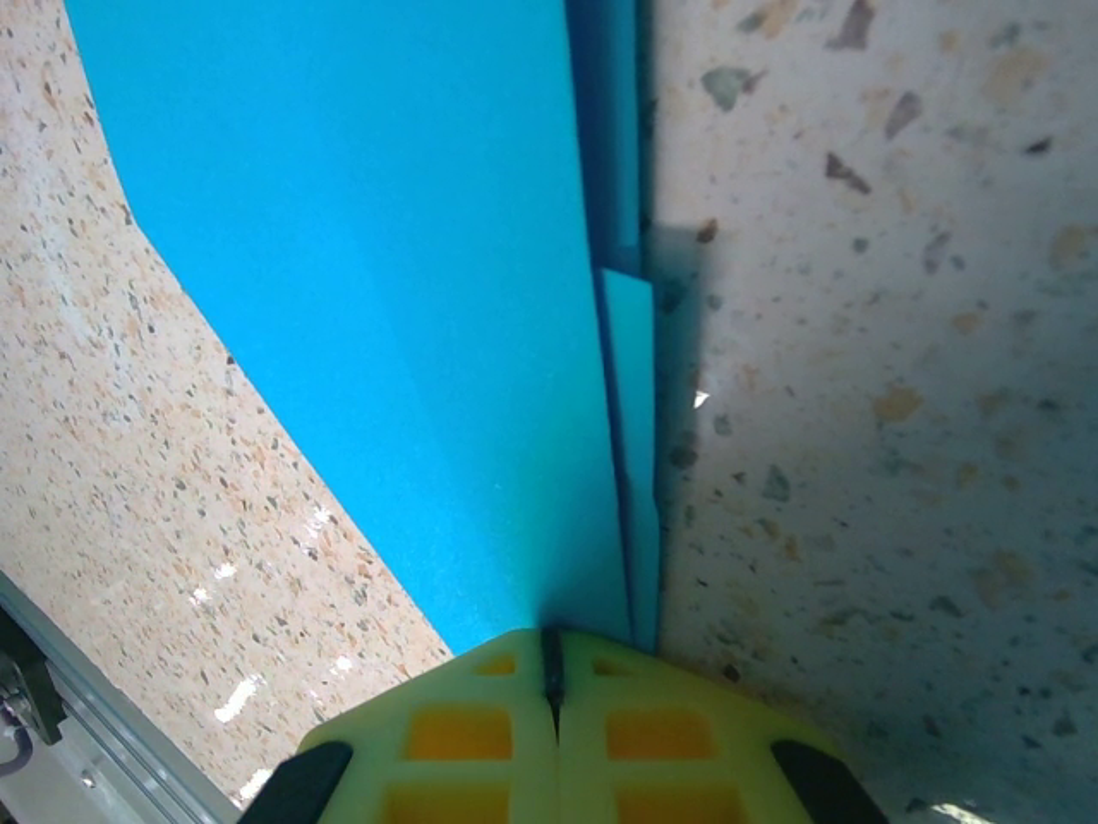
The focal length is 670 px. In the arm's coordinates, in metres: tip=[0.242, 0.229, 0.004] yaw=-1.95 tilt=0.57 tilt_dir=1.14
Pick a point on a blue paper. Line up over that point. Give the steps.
Blue paper: pixel (349, 172)
Spot straight below the gripper: (566, 662)
Offset right in the picture ≈ -0.030 m
Offset up in the picture ≈ 0.064 m
Picture right, in the arm's axes = (cos(yaw), sin(yaw)) = (cos(-1.95), sin(-1.95)) = (-0.370, -0.929)
Picture up, in the arm's axes = (-sin(yaw), cos(yaw)) = (0.929, -0.370)
Move = offset right × picture right + offset up × picture up = -0.030 × (-0.370, -0.929) + 0.064 × (0.929, -0.370) = (0.071, 0.004) m
Target = tip + move = (0.242, 0.229) + (0.071, 0.004) = (0.313, 0.233) m
Length of the move = √(0.071² + 0.004²) = 0.071 m
Already lined up (within 0.02 m)? 0.071 ≥ 0.02, so no
